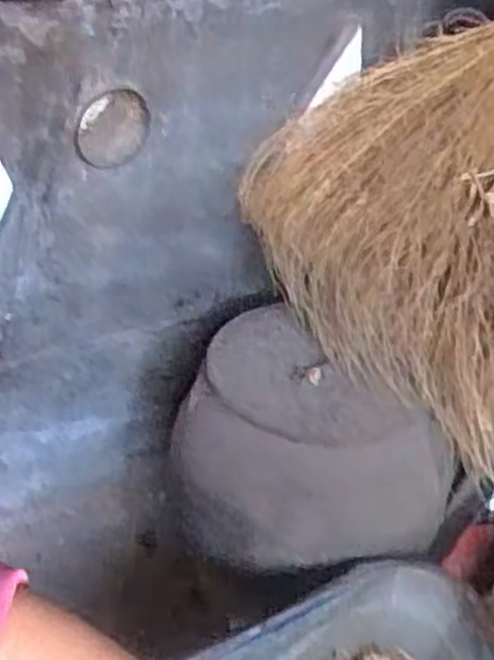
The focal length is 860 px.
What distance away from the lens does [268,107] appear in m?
0.99

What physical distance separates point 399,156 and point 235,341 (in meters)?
0.28

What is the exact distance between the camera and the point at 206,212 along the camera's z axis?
1031mm

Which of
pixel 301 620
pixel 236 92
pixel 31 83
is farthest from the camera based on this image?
pixel 236 92

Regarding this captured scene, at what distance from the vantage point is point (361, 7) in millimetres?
956

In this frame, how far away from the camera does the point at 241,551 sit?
1.00 m

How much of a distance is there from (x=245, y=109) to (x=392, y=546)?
0.51 metres

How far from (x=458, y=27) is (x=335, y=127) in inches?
7.01

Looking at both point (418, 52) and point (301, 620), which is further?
point (418, 52)

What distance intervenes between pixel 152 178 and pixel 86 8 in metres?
0.22

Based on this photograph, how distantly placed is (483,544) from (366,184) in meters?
0.57

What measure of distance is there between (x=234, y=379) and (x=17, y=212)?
32.2cm

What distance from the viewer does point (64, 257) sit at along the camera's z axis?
93.9cm

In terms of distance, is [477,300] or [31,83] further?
[477,300]

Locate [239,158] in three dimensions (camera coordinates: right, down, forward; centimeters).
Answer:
(-1.1, -20.1, 101.7)

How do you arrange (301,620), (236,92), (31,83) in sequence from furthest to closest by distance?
(236,92) > (301,620) > (31,83)

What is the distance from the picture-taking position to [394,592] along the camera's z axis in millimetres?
981

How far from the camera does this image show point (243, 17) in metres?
0.90

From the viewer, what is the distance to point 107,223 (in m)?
0.94

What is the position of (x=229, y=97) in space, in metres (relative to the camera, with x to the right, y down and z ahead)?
(-0.020, -0.259, 0.963)

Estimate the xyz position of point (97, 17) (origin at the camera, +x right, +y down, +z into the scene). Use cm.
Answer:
(-13.9, -28.9, 79.0)

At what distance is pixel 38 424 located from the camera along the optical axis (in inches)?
43.58

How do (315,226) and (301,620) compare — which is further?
(315,226)
